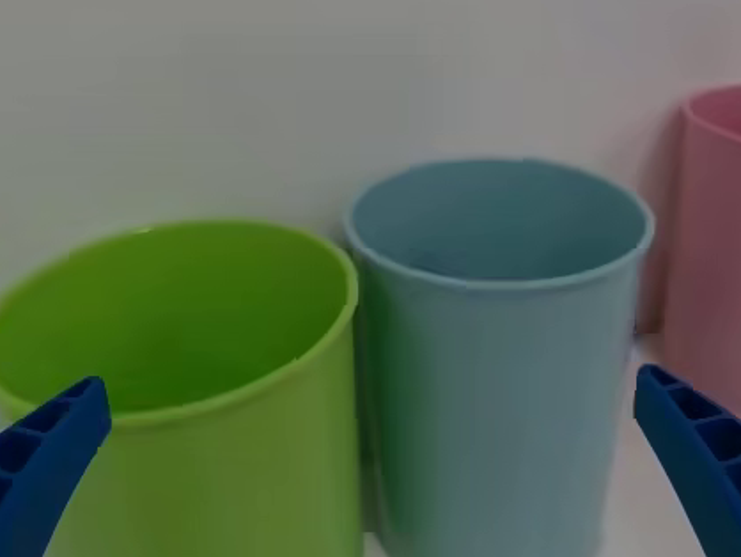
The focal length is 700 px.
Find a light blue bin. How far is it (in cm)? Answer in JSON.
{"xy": [495, 336], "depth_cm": 32.3}
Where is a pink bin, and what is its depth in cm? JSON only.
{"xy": [736, 288], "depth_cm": 50.6}
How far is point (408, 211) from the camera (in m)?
0.448
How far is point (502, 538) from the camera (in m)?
0.381
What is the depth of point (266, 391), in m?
0.257
